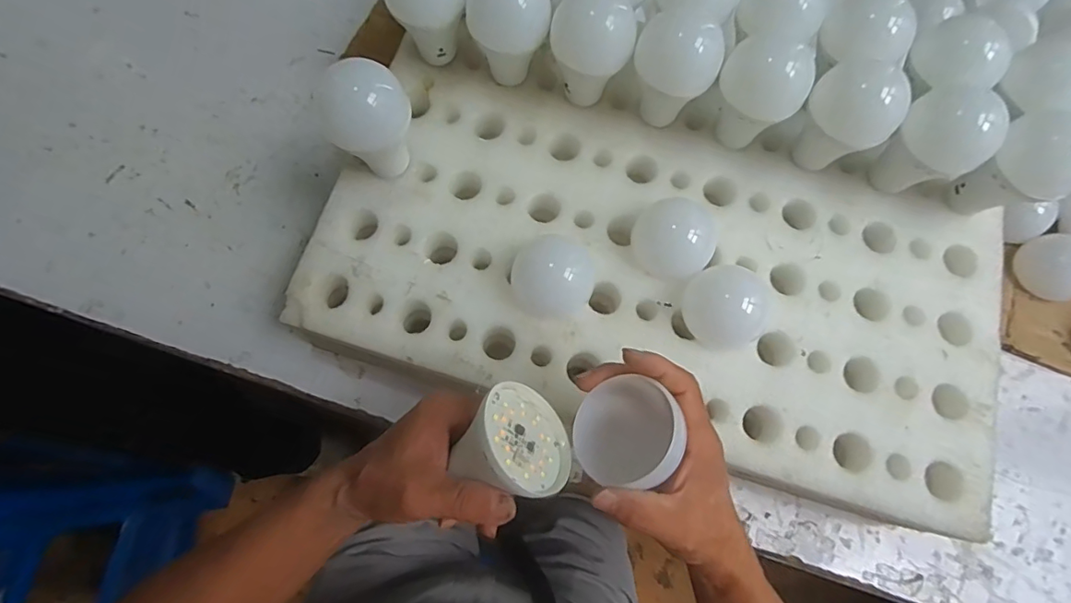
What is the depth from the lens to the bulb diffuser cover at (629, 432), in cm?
31.8
